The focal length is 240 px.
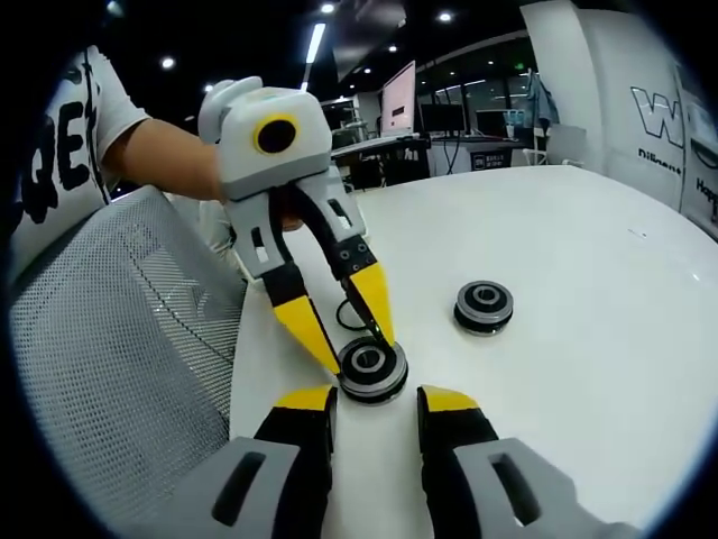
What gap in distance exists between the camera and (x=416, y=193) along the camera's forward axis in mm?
452

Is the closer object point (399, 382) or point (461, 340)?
point (399, 382)

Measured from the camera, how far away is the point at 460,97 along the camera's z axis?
307.2 centimetres

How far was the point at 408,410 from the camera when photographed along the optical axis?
0.115m

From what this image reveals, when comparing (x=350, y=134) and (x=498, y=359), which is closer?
(x=498, y=359)

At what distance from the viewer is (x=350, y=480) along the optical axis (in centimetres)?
8.5

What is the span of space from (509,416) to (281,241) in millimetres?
168

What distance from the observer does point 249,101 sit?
0.095 metres

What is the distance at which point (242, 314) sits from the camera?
22.0 centimetres

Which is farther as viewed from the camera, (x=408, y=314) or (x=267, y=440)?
(x=408, y=314)

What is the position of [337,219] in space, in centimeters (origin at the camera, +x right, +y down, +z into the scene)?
(-2.0, -3.6, 14.6)

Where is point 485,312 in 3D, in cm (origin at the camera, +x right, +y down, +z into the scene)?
(7.5, 2.4, 14.1)

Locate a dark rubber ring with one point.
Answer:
(359,389)

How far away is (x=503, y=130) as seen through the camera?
6.725ft

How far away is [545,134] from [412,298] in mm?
2468

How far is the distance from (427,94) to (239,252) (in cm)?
511.9

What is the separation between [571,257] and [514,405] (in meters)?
0.193

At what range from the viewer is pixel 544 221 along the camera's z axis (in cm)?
27.0
